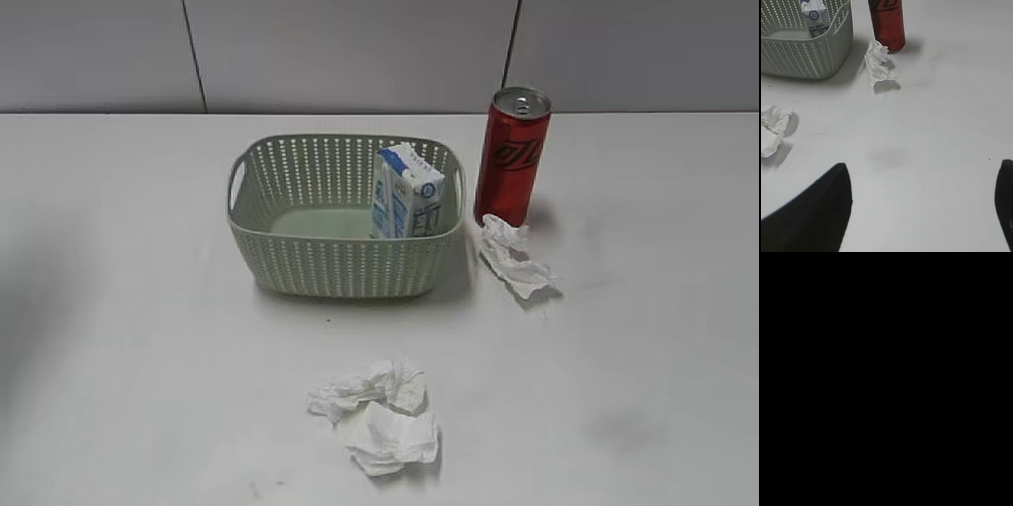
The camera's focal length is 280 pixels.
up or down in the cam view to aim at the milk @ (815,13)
The gripper should go up.
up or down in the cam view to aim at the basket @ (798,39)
The gripper should go up.
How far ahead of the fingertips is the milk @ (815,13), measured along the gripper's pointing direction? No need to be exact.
Close to 16 in.
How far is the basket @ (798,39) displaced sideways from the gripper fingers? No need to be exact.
That's 7 in to the left.
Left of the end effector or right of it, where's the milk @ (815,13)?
From what I can see, left.
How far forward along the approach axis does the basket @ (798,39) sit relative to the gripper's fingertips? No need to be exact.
Roughly 13 in ahead of the tips.
